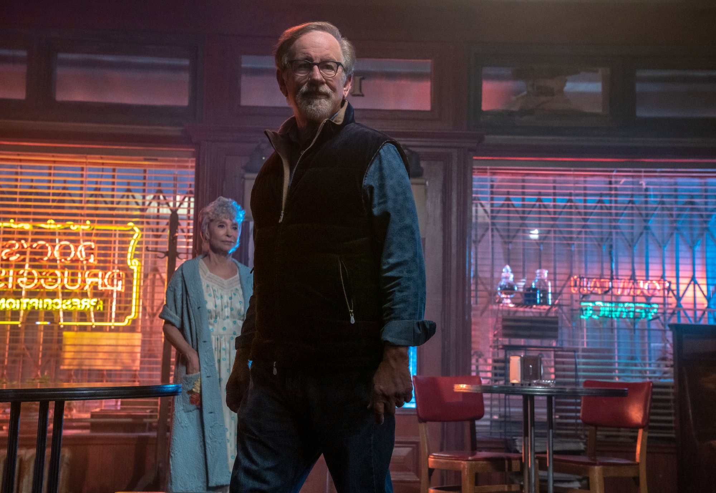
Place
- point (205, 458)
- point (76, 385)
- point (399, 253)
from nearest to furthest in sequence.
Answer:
1. point (399, 253)
2. point (76, 385)
3. point (205, 458)

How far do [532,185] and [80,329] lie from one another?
3466 millimetres

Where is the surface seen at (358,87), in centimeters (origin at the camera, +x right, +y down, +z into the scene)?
(1, -115, 516)

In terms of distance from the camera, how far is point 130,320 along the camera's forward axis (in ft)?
16.6

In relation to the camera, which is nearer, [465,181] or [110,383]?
[110,383]

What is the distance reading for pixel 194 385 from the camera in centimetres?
370

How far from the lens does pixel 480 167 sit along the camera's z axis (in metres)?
5.34

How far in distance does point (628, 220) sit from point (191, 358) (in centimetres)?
340

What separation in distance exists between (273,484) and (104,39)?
14.3ft

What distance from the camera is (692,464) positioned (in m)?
4.53

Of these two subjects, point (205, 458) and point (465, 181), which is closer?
point (205, 458)

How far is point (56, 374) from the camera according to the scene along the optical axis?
496 centimetres

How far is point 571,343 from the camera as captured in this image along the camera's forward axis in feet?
17.2

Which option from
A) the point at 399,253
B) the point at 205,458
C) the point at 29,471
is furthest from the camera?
the point at 29,471

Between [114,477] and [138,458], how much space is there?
0.20 m

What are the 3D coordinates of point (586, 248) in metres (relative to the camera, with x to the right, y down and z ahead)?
(1.70, 0.02, 5.30)

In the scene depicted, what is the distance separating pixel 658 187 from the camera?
17.6 feet

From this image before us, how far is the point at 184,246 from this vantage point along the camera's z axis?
204 inches

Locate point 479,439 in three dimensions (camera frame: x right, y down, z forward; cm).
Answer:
(86, 136, 505)

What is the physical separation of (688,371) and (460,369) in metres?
1.48

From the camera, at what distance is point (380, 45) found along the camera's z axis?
5.19m

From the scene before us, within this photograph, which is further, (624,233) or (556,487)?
(624,233)

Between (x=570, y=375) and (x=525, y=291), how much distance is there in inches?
27.0
